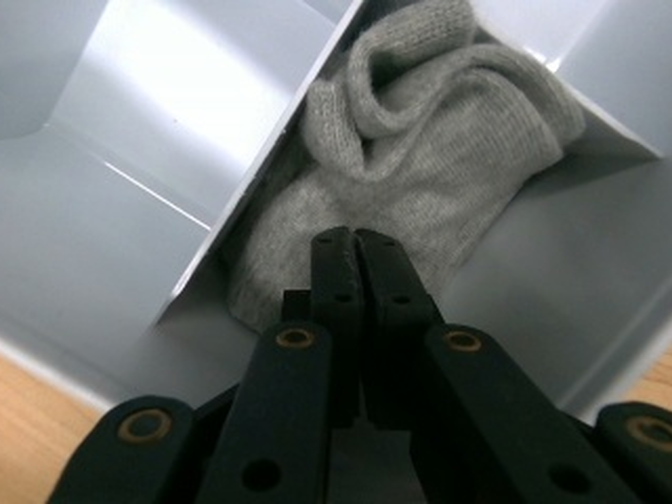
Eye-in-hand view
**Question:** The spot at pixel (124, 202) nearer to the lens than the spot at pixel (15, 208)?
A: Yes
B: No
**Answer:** B: No

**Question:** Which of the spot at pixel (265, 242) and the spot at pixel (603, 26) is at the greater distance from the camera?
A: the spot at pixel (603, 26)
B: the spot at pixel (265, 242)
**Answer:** A: the spot at pixel (603, 26)

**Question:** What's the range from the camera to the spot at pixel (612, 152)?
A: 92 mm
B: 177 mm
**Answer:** A: 92 mm

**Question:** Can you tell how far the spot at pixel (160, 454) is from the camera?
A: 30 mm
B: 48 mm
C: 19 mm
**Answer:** B: 48 mm

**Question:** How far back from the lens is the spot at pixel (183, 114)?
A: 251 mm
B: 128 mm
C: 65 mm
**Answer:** B: 128 mm

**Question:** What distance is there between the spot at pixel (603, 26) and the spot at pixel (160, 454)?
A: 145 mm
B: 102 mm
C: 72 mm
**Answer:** A: 145 mm

